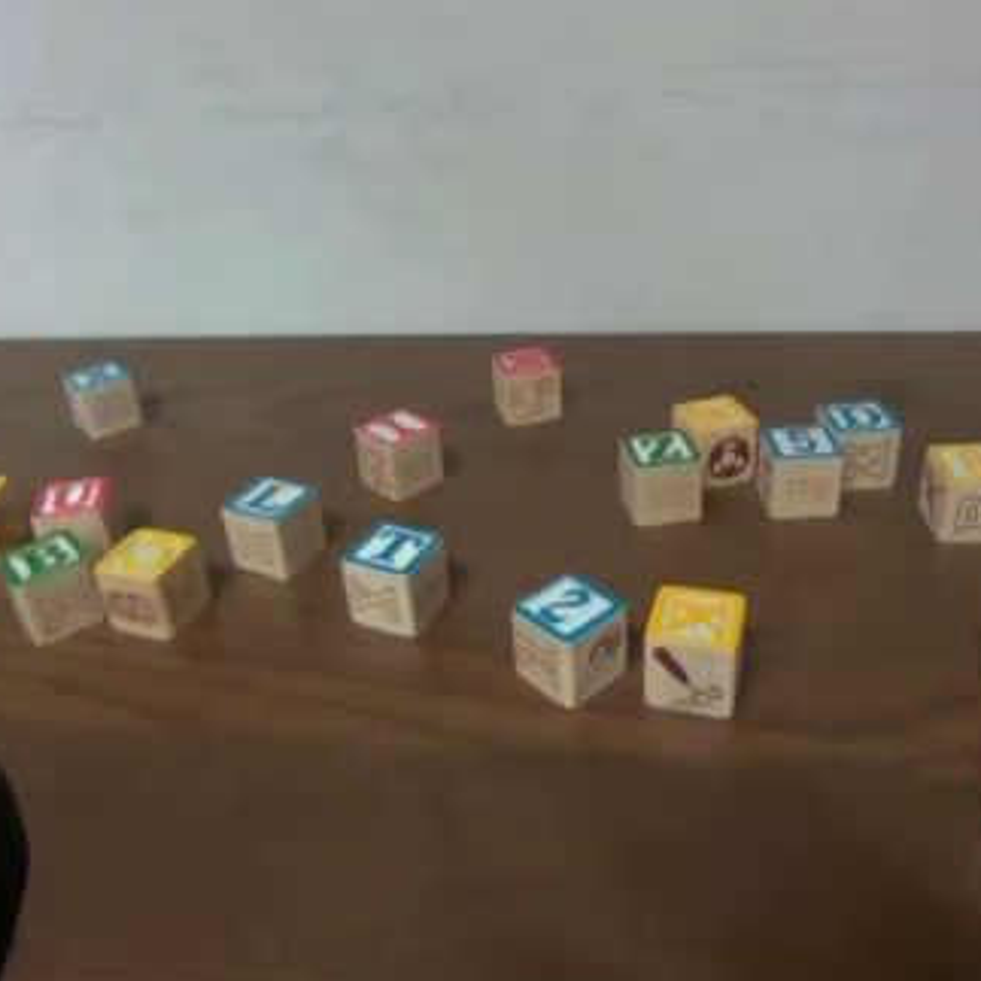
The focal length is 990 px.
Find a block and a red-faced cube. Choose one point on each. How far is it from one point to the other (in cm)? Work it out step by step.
Block: at (566, 621), depth ≈ 33.4 cm
Red-faced cube: at (74, 502), depth ≈ 42.4 cm
Gap in the image plane ≈ 21.0 cm
Depth gap = 42.4 − 33.4 = 9.0 cm
Straight-line distance = √(gap in the image plane² + depth gap²) = √(21.0² + 9.0²) = 22.8 cm
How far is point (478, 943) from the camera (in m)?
0.27
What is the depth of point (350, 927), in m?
0.27
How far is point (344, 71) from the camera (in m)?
0.57
